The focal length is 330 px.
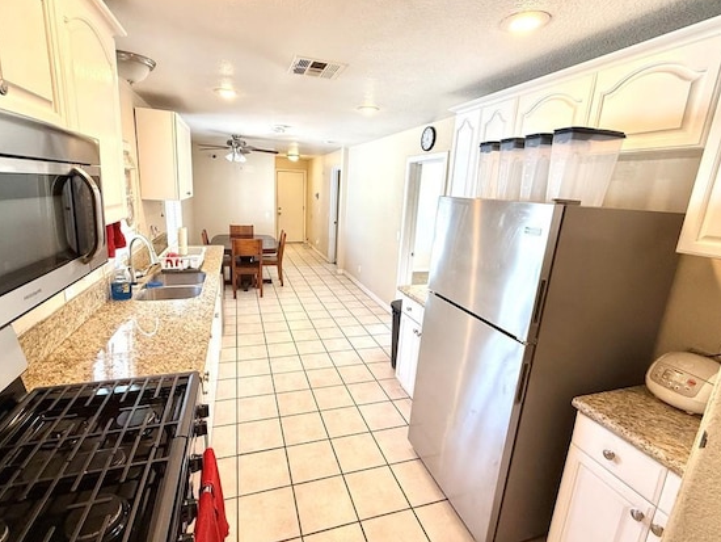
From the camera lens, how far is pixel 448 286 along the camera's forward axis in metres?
1.80

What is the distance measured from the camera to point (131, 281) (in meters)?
1.95

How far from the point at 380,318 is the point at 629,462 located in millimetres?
3254

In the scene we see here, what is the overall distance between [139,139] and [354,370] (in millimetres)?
2741

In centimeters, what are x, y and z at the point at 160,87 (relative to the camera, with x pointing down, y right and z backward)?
(-145, -159, -248)

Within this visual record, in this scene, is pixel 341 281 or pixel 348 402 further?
pixel 341 281

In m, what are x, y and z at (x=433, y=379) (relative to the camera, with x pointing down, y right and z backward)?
(0.64, 0.41, -1.96)

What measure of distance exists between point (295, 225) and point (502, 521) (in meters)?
8.58

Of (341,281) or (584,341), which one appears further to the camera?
(341,281)

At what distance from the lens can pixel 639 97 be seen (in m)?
1.41

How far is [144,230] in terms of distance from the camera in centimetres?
284

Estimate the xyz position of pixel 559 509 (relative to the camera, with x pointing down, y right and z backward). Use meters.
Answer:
(1.04, 0.86, -1.50)

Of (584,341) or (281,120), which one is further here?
(281,120)

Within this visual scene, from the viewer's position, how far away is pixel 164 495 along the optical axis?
681 mm

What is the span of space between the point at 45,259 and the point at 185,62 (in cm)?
179

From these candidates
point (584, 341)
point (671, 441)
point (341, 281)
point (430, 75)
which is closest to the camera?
point (671, 441)

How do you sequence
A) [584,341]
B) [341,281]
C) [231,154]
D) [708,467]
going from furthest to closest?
[341,281], [231,154], [584,341], [708,467]

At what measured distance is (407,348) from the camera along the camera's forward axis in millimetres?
2763

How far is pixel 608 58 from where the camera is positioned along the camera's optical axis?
1.46 meters

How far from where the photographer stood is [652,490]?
1177mm

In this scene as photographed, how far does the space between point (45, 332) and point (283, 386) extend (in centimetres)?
182

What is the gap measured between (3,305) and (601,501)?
197 centimetres

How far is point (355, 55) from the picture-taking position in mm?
1779
